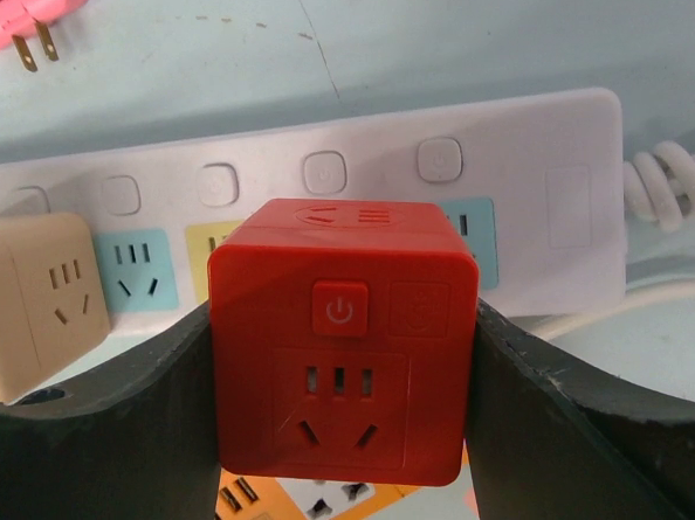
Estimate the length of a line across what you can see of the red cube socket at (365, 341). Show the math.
Real span ~ 5.6 cm
Edge pixels: (213, 334), (470, 346)
Span in the image = sqrt((470 - 213)**2 + (346 - 334)**2) = 257 px
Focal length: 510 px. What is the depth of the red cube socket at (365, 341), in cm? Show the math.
Distance from the camera = focal length * real span / span in the image = 510 * 5.6 / 257 = 11.1 cm
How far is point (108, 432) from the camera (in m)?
0.066
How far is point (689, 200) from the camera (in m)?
0.175
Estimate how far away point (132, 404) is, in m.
0.073
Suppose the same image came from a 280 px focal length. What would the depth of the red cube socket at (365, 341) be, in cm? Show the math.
Distance from the camera = focal length * real span / span in the image = 280 * 5.6 / 257 = 6.1 cm
